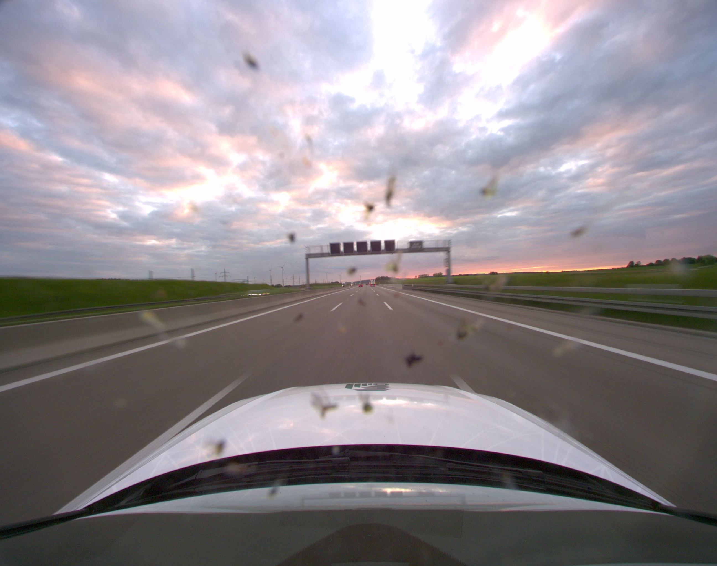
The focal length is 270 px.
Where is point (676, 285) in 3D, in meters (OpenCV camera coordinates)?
(12.27, 0.16, 10.52)

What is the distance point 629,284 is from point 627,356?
999cm

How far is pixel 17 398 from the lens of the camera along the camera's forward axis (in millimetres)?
3966

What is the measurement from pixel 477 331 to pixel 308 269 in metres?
30.5

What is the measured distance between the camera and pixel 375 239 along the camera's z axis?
36.1m

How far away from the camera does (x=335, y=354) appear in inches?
241

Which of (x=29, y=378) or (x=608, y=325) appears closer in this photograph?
(x=29, y=378)

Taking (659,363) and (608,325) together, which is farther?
(608,325)

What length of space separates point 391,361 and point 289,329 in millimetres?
5343

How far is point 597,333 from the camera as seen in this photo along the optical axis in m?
7.79

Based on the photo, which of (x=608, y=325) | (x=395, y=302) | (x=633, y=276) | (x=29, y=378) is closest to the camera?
(x=29, y=378)

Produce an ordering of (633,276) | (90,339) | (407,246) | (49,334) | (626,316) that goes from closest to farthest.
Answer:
(49,334) < (90,339) < (626,316) < (633,276) < (407,246)

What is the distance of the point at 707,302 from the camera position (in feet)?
28.0

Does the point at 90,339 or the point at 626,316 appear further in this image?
the point at 626,316

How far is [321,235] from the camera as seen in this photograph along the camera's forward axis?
36.0 m

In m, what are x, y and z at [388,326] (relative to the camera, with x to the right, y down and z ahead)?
(0.94, 1.67, 10.04)

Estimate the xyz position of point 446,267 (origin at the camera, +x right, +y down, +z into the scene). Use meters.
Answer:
(11.80, -1.98, 37.94)

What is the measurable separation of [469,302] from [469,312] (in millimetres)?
7788

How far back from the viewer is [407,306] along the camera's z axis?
1874cm

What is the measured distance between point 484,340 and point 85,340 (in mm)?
10127

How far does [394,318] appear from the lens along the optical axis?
1242cm

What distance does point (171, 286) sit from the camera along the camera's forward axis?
44.0 metres

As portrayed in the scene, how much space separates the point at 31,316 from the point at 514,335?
114ft
